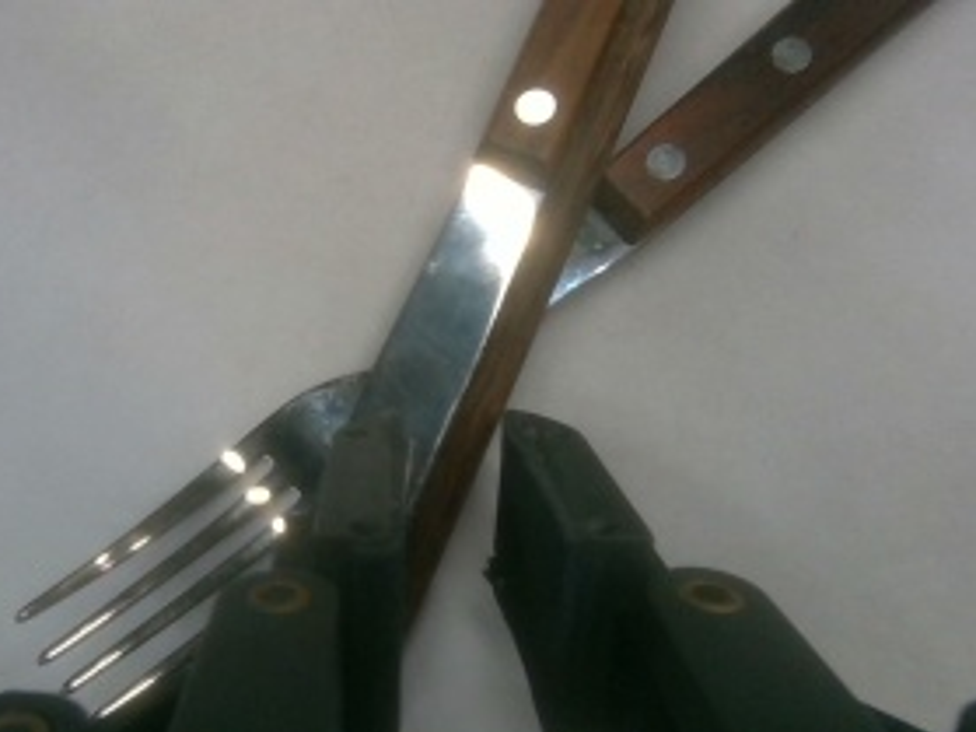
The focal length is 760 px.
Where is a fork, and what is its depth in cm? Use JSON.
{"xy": [218, 523], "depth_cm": 12.0}
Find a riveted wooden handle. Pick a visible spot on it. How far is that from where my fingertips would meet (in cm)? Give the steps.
Where the fingertips would meet: at (440, 465), depth: about 11.2 cm
Riveted wooden handle: at (652, 166), depth: about 11.5 cm
Ahead = object depth - fingertip depth = 11.5 - 11.2 = 0.3 cm
Right of the fingertips: about 3.2 cm
Down from the fingertips: about -4.5 cm
Straight-line distance = sqrt(ahead^2 + right^2 + down^2) = sqrt(0.3^2 + 3.2^2 + (-4.5)^2) = 5.5 cm
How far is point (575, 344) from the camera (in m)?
0.123
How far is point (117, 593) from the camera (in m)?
0.121
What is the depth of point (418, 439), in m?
0.113
